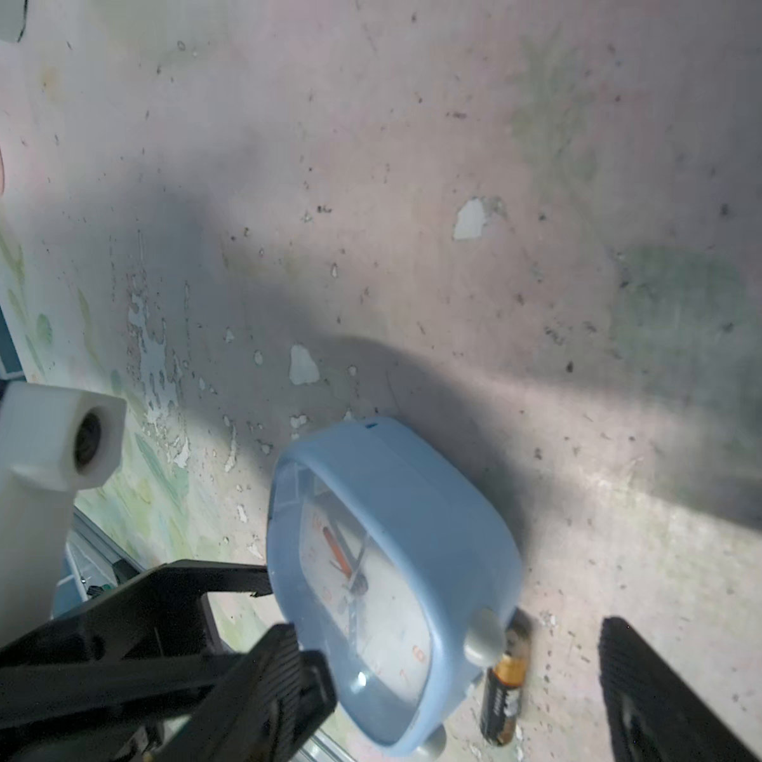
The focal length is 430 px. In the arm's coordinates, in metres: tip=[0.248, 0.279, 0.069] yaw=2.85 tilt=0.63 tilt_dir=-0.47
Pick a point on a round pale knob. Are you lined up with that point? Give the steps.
Round pale knob: at (484, 636)
Going straight down, the gripper lands at: (542, 510)
Offset right in the picture ≈ 0.000 m
Offset up in the picture ≈ -0.019 m
Picture right, in the arm's axes = (cos(yaw), sin(yaw)) = (cos(2.85), sin(2.85)) = (-0.958, 0.287)
Picture up, in the arm's axes = (-sin(yaw), cos(yaw)) = (-0.287, -0.958)
Move = offset right × picture right + offset up × picture up = 0.000 × (-0.958, 0.287) + (-0.019) × (-0.287, -0.958) = (0.005, 0.018) m
Goal = tip + move = (0.248, 0.279) + (0.005, 0.018) = (0.253, 0.297) m
Distance to move = √(0.005² + 0.018²) = 0.019 m
Lined up (within 0.02 m)? 0.019 < 0.02, so yes
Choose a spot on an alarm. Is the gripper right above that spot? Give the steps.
Alarm: at (390, 546)
Going straight down, the gripper lands at: (542, 510)
Offset right in the picture ≈ -0.023 m
Offset up in the picture ≈ 0.004 m
Picture right, in the arm's axes = (cos(yaw), sin(yaw)) = (cos(2.85), sin(2.85)) = (-0.958, 0.287)
Picture up, in the arm's axes = (-sin(yaw), cos(yaw)) = (-0.287, -0.958)
Move = offset right × picture right + offset up × picture up = -0.023 × (-0.958, 0.287) + 0.004 × (-0.287, -0.958) = (0.021, -0.010) m
Goal = tip + move = (0.248, 0.279) + (0.021, -0.010) = (0.269, 0.269) m
Distance to move = √(0.021² + (-0.010)²) = 0.023 m
Lined up (within 0.02 m)? 0.023 ≥ 0.02, so no
